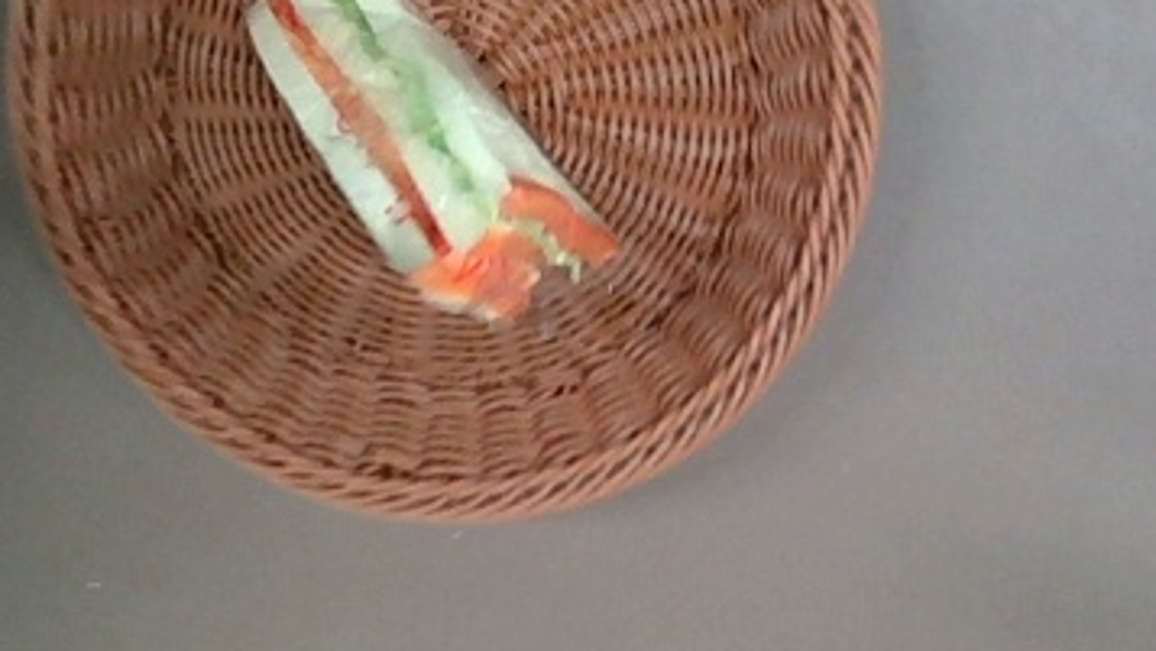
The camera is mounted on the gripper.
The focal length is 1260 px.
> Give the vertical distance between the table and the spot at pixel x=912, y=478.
Its height is 0.0 centimeters.
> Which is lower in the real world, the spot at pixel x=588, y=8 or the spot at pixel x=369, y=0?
It's the spot at pixel x=588, y=8.
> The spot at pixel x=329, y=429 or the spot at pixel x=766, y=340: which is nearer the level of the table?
The spot at pixel x=329, y=429 is lower.
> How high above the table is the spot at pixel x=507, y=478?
It's 5.2 centimeters up.
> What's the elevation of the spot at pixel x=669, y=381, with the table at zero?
Its height is 4.0 centimeters.
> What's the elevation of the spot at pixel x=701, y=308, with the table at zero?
It's 2.5 centimeters up.
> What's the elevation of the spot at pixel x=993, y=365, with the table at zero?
Its height is 0.0 centimeters.
